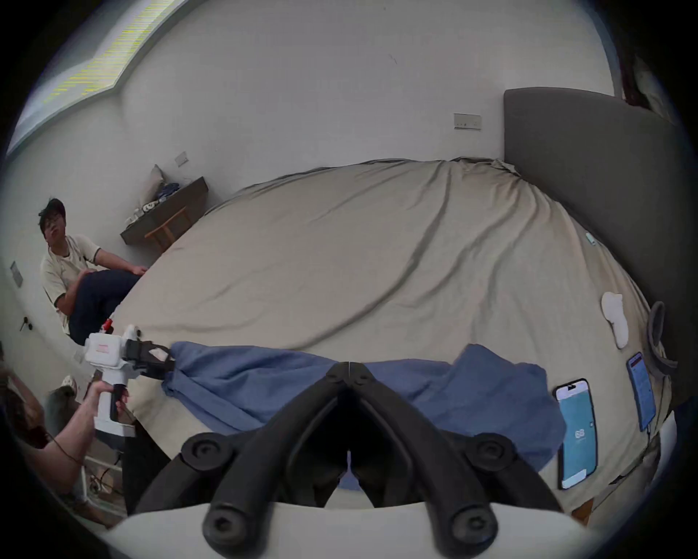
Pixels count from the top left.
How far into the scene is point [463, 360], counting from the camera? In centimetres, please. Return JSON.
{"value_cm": 23.6}
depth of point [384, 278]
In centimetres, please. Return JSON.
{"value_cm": 39.7}
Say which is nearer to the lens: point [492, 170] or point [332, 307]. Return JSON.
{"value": "point [332, 307]"}
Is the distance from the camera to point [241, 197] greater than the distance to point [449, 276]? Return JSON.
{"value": true}
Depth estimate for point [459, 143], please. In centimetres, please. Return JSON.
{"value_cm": 96.4}
